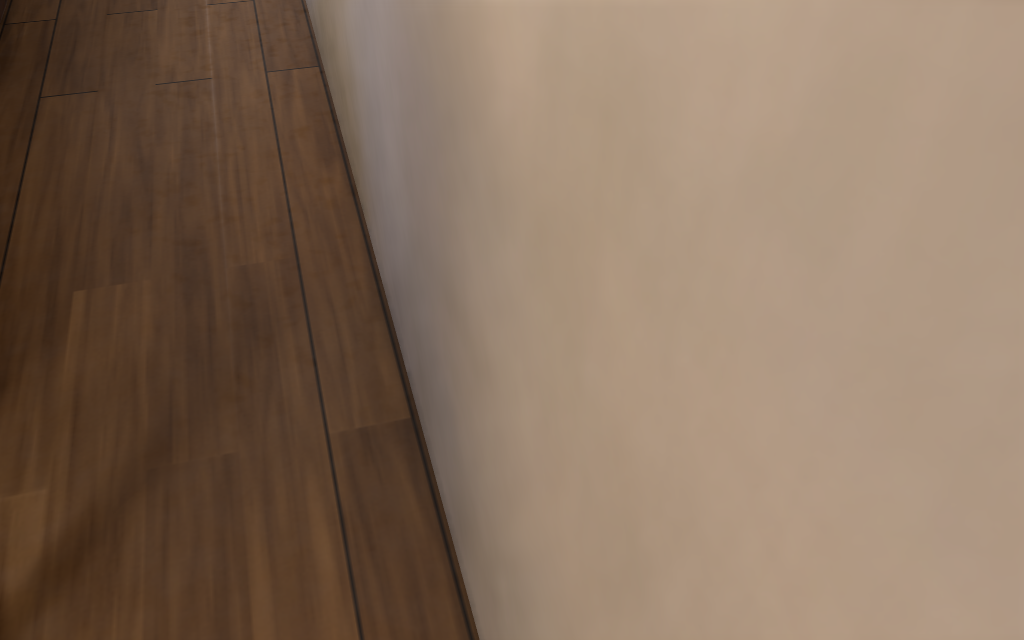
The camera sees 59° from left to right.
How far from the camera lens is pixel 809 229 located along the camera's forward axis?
25.2cm

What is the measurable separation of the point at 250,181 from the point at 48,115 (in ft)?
2.032

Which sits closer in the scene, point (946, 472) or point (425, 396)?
point (946, 472)

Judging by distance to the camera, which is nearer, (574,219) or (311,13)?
(574,219)

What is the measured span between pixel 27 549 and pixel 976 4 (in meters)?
1.422

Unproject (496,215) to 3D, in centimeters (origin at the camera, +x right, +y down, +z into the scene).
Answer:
(-1.1, -7.4, 64.5)

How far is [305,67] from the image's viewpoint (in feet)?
7.923

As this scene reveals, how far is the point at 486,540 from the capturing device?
0.978 meters

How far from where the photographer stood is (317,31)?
94.95 inches

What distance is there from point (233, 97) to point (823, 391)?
7.399ft

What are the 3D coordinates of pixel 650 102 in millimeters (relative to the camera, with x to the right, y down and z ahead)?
(53, -83, 344)

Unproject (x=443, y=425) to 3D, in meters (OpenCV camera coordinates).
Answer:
(-0.089, 0.138, 1.180)

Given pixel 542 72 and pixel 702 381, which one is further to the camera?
pixel 542 72

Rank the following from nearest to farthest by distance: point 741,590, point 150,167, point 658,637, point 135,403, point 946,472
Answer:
point 946,472, point 741,590, point 658,637, point 135,403, point 150,167

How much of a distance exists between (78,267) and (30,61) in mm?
978

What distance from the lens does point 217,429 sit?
1469 millimetres

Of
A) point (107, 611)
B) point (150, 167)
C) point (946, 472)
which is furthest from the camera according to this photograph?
point (150, 167)

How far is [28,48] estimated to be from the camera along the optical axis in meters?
2.478

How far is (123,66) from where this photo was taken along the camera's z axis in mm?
2406

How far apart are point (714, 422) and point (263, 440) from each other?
4.010ft

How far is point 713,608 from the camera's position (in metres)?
0.371

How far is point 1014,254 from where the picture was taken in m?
0.181

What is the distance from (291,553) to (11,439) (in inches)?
20.78
